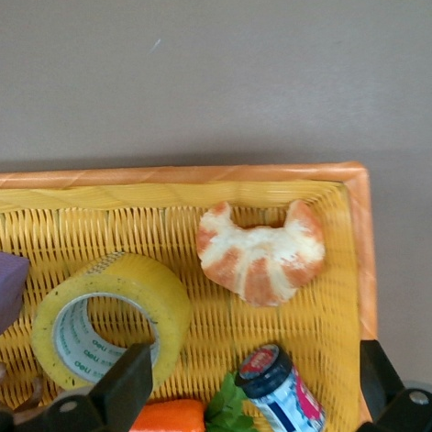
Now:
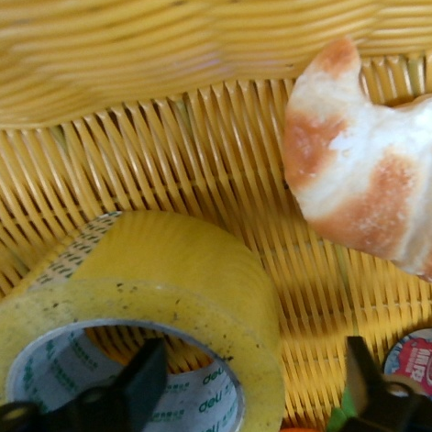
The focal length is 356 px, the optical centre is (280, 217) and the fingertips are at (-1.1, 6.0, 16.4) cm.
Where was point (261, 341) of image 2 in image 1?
[171, 316]
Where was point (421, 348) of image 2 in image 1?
[262, 352]
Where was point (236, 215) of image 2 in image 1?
[178, 264]
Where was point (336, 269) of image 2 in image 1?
[224, 302]
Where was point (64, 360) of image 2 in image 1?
[75, 322]
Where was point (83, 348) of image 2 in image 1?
[84, 320]
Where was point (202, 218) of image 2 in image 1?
[161, 262]
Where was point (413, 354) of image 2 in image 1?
[257, 355]
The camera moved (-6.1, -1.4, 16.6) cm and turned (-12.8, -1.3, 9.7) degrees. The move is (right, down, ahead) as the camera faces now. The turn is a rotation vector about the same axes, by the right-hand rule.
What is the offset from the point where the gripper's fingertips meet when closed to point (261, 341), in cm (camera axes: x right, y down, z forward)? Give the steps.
Same point in image 1: (171, 316)
Lens distortion: small
Corrected for the turn = (171, 316) rotated by (12.8, 1.3, -9.7) degrees = (195, 249)
Shift in y = 249 - 341 = -92 px
Pixels from centre = 249 - 217 = 32 px
Depth = (focal length · move down - pixels from centre · move ahead) / shift = (356 · (-1.4) - 32 · 16.6) / (-92) = (-498.4 - 531.2) / (-92) = -1029.6 / (-92) = 11.2 cm
Right of the camera = (x - centre x) · depth / focal length = (261 - 280) · 11.2 / 356 = -0.6 cm
Down from the camera = (y - centre y) · depth / focal length = (341 - 217) · 11.2 / 356 = 3.9 cm
Offset = (right, down, depth) - fingertips = (-0.6, 3.9, 11.2) - (-1.1, 6.0, 16.4) = (0.5, -2.1, -5.2) cm
Between the fingers? no
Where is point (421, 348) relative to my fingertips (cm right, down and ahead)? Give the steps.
Same point in image 1: (262, 352)
Lens distortion: small
Corrected for the turn = (262, 352) rotated by (12.8, 1.3, -9.7) degrees = (286, 268)
Shift in x = 286 - 421 = -135 px
Pixels from centre = 286 - 280 = 6 px
Depth = (focal length · move right - pixels from centre · move ahead) / shift = (356 · (-6.1) - 6 · 16.6) / (-135) = (-2171.6 - 99.6) / (-135) = -2271.2 / (-135) = 16.8 cm
Right of the camera = (x - centre x) · depth / focal length = (421 - 280) · 16.8 / 356 = 6.7 cm
Down from the camera = (y - centre y) · depth / focal length = (348 - 217) · 16.8 / 356 = 6.2 cm
Offset = (right, down, depth) - fingertips = (6.7, 6.2, 16.8) - (-1.1, 6.0, 16.4) = (7.8, 0.2, 0.4) cm
Between the fingers? no
